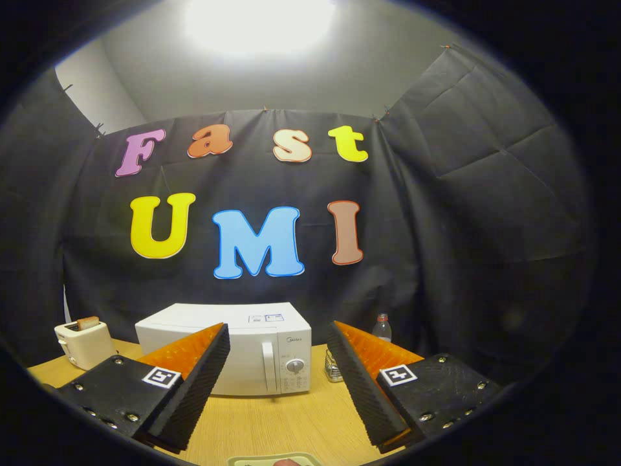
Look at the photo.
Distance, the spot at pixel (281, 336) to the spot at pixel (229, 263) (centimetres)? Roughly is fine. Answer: about 47 centimetres
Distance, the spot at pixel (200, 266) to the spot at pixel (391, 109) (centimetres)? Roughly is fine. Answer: about 134 centimetres
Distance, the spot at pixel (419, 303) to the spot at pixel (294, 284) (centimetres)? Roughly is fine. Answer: about 53 centimetres
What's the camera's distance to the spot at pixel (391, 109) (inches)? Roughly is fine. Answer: about 37 inches
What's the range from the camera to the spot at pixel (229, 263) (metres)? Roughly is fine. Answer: about 0.75 metres
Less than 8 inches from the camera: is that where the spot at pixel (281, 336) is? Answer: no
